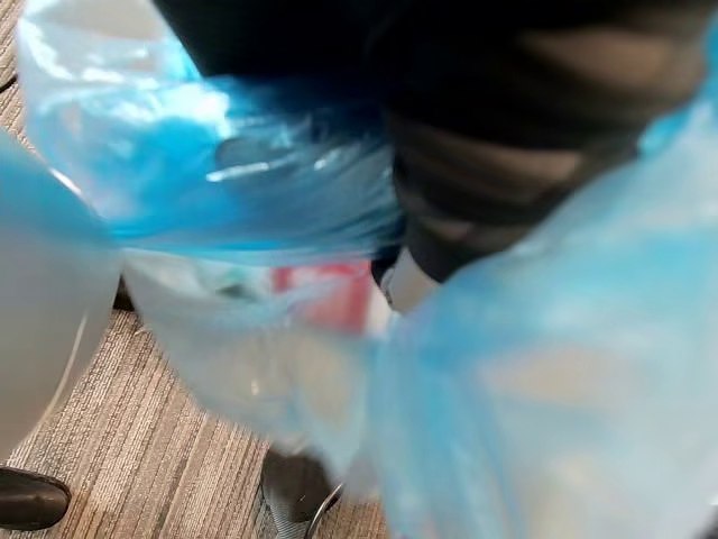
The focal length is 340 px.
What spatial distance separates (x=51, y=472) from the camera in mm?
470

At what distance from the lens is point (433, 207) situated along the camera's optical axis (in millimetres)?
58

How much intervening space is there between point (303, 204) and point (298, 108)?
0.021 m

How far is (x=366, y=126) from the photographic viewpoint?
0.218 ft

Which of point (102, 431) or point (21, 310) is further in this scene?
point (102, 431)

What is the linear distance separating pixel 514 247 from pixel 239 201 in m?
0.061

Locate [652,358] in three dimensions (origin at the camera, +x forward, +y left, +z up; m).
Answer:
(0.067, -0.055, -0.016)

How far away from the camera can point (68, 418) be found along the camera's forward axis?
48.4 cm

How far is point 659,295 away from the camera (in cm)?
6.8

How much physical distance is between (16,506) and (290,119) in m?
0.666

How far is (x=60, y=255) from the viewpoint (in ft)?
0.313

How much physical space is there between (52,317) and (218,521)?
2.046 feet

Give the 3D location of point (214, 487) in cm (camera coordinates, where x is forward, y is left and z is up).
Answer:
(56.2, 25.7, -34.4)

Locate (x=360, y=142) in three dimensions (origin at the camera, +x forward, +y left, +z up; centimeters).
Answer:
(6.8, 0.2, 2.8)

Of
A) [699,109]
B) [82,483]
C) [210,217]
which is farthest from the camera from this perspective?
[82,483]

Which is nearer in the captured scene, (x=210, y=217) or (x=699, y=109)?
(x=699, y=109)

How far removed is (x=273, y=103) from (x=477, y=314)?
0.186ft

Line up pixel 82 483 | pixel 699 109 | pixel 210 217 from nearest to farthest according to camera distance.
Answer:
pixel 699 109 < pixel 210 217 < pixel 82 483

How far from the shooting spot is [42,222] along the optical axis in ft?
0.299

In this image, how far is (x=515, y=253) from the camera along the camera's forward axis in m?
0.061

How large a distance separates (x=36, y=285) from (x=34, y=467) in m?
0.586

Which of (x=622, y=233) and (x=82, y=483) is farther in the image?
(x=82, y=483)

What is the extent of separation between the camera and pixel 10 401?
96 mm
